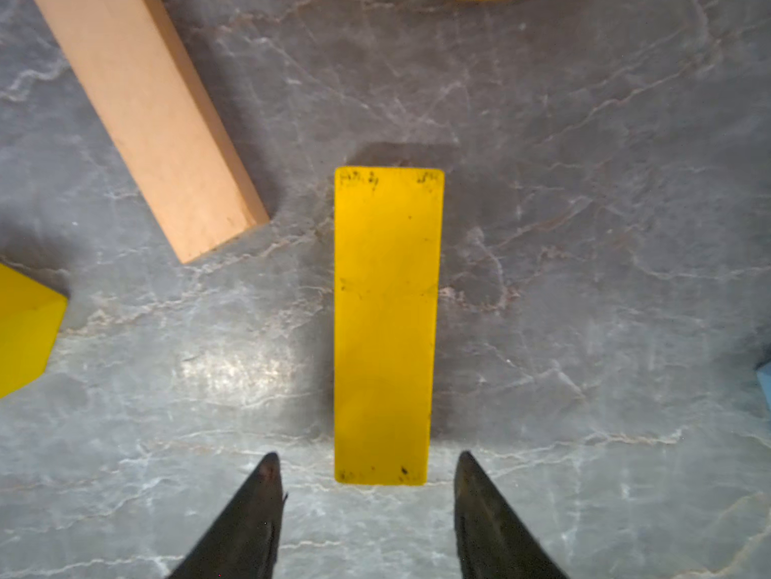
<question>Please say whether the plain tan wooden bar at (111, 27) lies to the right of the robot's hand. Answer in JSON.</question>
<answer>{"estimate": false}</answer>
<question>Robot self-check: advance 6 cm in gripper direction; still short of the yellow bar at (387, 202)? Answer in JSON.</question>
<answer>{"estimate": false}</answer>
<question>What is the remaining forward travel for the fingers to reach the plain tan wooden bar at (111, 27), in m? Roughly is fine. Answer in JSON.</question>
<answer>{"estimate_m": 0.04}</answer>
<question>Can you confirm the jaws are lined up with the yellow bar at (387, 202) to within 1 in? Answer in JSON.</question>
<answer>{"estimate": false}</answer>
